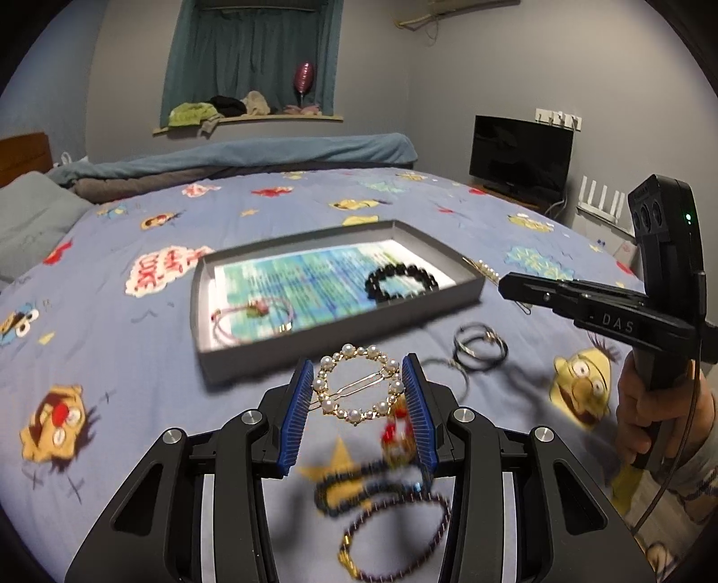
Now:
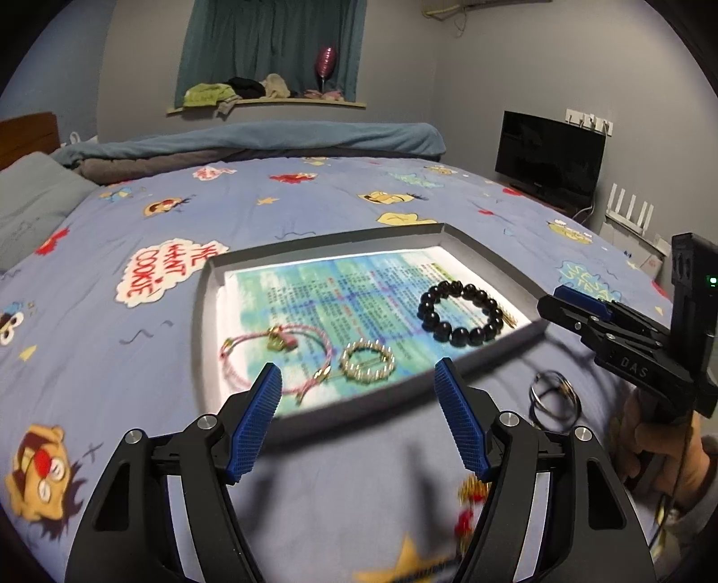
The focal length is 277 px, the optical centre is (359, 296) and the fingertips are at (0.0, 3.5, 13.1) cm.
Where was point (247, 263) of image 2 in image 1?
[232, 259]
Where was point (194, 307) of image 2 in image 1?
[191, 292]
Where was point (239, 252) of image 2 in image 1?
[225, 250]
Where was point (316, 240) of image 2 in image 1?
[287, 239]
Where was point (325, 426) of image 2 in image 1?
[283, 358]
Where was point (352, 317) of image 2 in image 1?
[311, 292]
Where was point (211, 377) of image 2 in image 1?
[205, 337]
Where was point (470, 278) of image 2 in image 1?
[414, 261]
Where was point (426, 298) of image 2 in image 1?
[372, 277]
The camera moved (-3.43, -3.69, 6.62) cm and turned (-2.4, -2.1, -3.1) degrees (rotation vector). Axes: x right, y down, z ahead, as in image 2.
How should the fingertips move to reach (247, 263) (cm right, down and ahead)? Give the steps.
In image 1: (232, 259)
Lens distortion: too large to triangulate
Depth ≈ 26.6 cm
Right of the camera ≈ -11.5 cm
Down from the camera ≈ -3.3 cm
Offset = (right, down, depth) − fingertips = (-11.5, -3.3, 26.6) − (0.0, 3.5, 13.1) = (-11.5, -6.8, 13.5) cm
If I closed now, would that point be between the fingertips? no
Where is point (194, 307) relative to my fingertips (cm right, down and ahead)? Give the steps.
In image 1: (191, 292)
Lens distortion: too large to triangulate
Depth ≈ 18.3 cm
Right of the camera ≈ -12.5 cm
Down from the camera ≈ 0.8 cm
Offset = (right, down, depth) − fingertips = (-12.5, 0.8, 18.3) − (0.0, 3.5, 13.1) = (-12.5, -2.7, 5.2) cm
If I closed now, would that point be between the fingertips? no
